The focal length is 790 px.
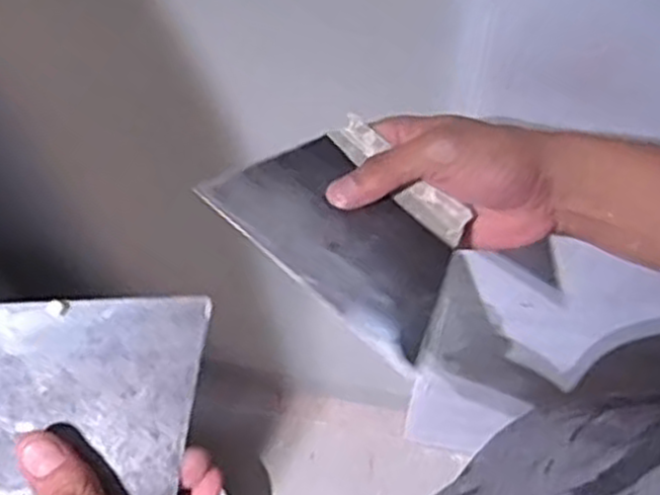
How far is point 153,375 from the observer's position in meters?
0.33

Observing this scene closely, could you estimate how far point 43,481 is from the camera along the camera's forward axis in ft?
0.99

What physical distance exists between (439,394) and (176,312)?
0.90 m

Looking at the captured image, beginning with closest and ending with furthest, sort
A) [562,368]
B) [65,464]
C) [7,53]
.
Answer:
1. [65,464]
2. [7,53]
3. [562,368]

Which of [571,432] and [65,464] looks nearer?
[65,464]

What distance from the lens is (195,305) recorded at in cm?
33.5

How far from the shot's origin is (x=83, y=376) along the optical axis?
32.6 cm

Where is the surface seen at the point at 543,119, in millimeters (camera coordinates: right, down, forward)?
(148, -89, 542)

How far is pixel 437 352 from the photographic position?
1.04m

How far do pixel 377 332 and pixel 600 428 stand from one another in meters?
0.12

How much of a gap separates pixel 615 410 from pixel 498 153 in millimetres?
145

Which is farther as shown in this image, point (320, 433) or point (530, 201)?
point (320, 433)

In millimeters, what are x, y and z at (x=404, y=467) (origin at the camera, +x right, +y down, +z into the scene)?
(136, 398, 1440)

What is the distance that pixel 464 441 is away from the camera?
1.40 meters

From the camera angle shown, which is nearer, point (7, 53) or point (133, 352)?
point (133, 352)

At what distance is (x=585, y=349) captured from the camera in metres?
0.88

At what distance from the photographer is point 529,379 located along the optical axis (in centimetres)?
102.0

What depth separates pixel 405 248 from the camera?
42.3 centimetres

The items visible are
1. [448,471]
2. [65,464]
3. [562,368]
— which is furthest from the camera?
[448,471]

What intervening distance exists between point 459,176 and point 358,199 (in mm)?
54

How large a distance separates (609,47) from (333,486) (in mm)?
1127

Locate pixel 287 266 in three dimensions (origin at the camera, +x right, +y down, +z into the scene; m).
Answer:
(-0.021, 0.010, 0.407)

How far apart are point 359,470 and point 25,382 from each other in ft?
3.92
